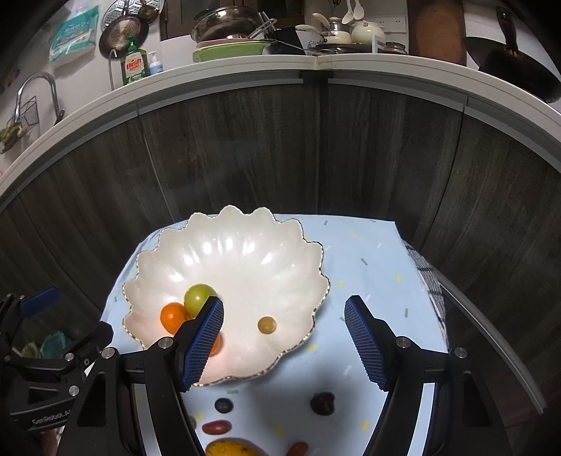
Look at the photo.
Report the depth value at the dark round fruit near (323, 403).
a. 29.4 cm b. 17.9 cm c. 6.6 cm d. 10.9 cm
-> b
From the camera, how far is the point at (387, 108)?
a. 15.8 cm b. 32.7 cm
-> b
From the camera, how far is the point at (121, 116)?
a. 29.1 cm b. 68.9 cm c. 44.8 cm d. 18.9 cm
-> a
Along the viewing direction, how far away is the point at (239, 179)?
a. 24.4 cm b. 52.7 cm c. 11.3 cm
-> b
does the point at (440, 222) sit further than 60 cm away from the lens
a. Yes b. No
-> b
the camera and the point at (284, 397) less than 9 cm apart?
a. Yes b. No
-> b
